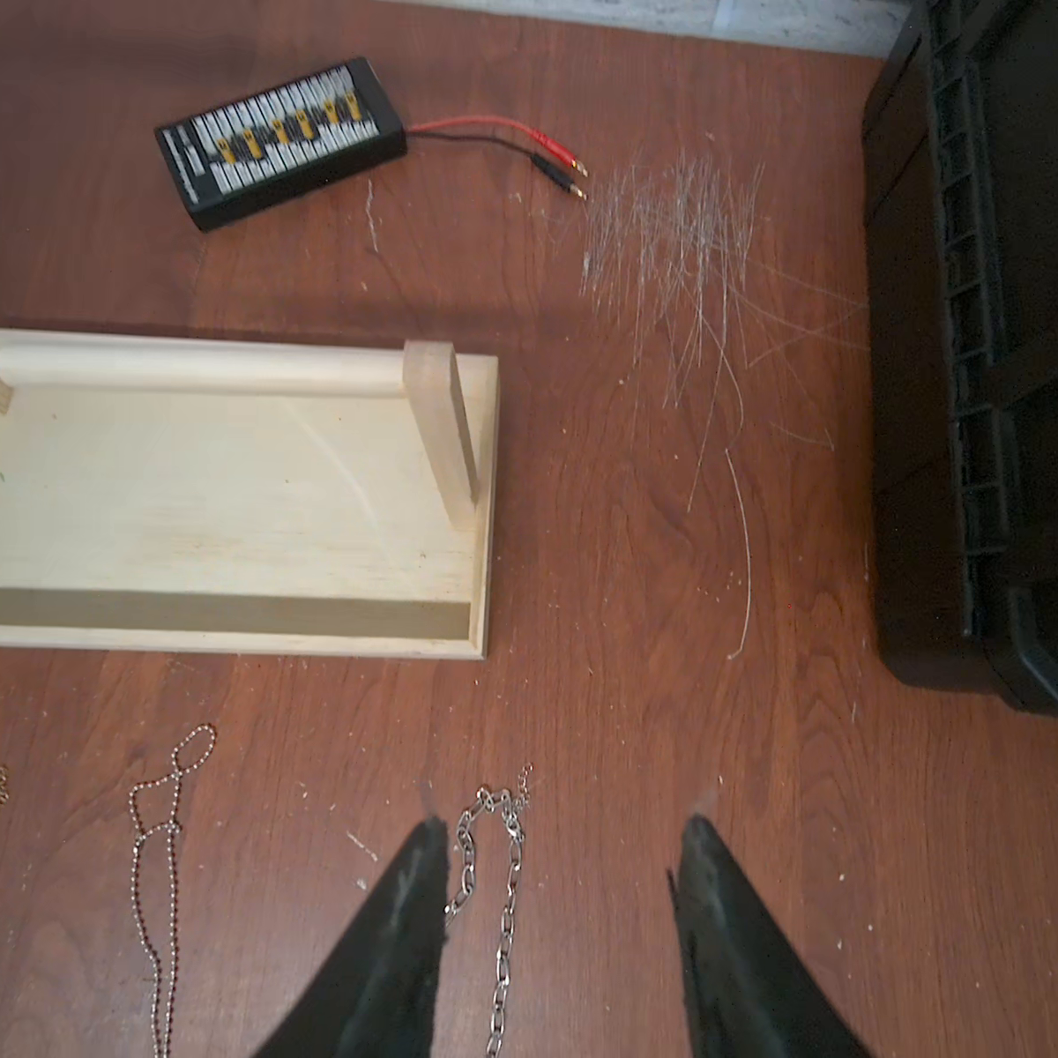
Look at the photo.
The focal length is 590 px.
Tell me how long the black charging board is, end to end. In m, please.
Probably 0.141 m.
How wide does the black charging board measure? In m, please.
Just about 0.070 m.
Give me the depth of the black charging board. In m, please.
I'd estimate 0.378 m.
